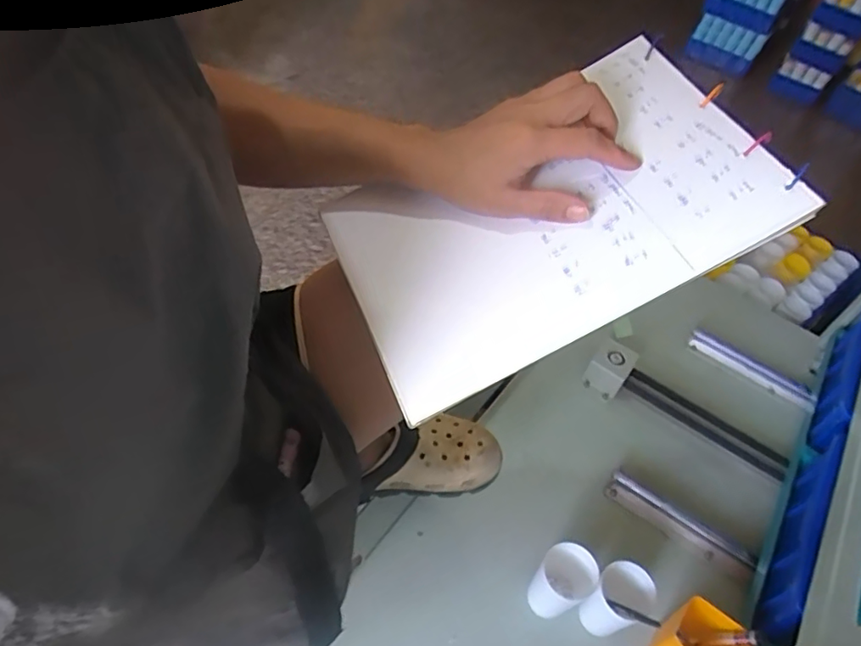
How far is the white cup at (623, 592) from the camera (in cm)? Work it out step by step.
Edges: (580, 605), (655, 604)
True size ≈ 8.9 cm
Size in the image = √((655 - 580)² + (605 - 604)²) = 75 px
Focal length ≈ 570 px
Distance from the camera = focal length × true size / size in the image = 570 × 8.9 / 75 = 67.6 cm
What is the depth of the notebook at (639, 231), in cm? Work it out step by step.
Edges: (395, 399), (808, 183)
True size ≈ 32.3 cm
Size in the image = √((808 - 395)² + (399 - 183)²) = 466 px
Distance from the camera = focal length × true size / size in the image = 570 × 32.3 / 466 = 39.5 cm
